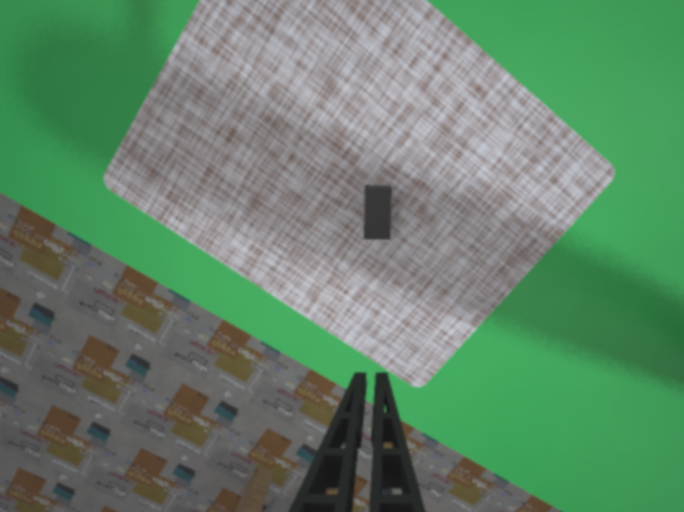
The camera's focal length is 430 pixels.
Can you tell me which is farther away, the spot at pixel column 30, row 365 or the block @ column 377, row 212?
A. the spot at pixel column 30, row 365
B. the block @ column 377, row 212

A. the spot at pixel column 30, row 365

Tell me how far into the scene the spot at pixel column 523, row 225 sits, measured from the camera.
A. 449 mm
B. 284 mm
C. 114 mm
D. 180 mm

A. 449 mm

I want to know how far the spot at pixel column 443, row 231 is from the camera.
A. 956 mm
B. 460 mm

B. 460 mm

I need the actual distance from the spot at pixel column 6, row 204 to the block @ column 377, row 212, not the on-screen one.
A. 1564 mm
B. 3032 mm

A. 1564 mm

how much deeper in the frame is the spot at pixel column 6, row 204 than the spot at pixel column 669, row 146
A. 159 mm
B. 305 mm
C. 584 mm
D. 1120 mm

D. 1120 mm

